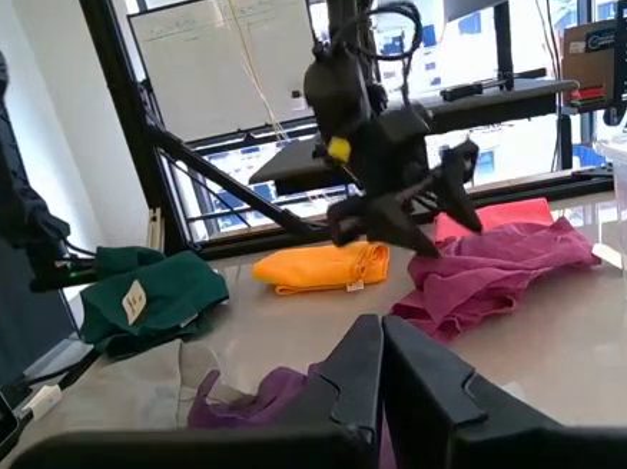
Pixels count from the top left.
The side offset from the fingertips to the magenta towel near [504, 268] works out to 14.5 cm to the right.
Moving straight along its axis, the tool tip reaches the level of the magenta towel near [504, 268] after 32.4 cm.
